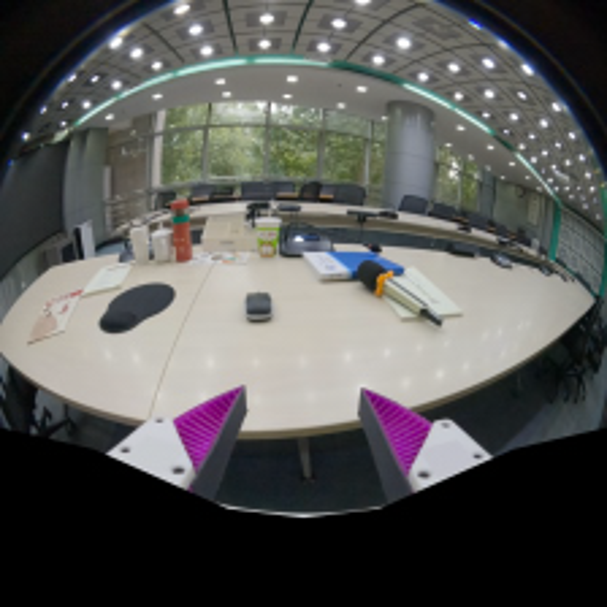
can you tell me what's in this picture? it's a fisheye view of a meeting room with a big pale table holding a few office items, windows with trees outside, and two gripper fingers in front.
How far off is the dark oval mouse mat at (136,310) from whoever took this picture in meters? Just the number. 0.464
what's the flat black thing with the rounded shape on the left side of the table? it looks like a mouse pad with a wrist rest.
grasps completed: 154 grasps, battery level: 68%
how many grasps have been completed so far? 154 grasps
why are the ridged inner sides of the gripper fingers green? they aren't green, they're bright purple.
Out of the spot at (299,367) and the small dark mouse at (258,307), which one is the farther away? small dark mouse
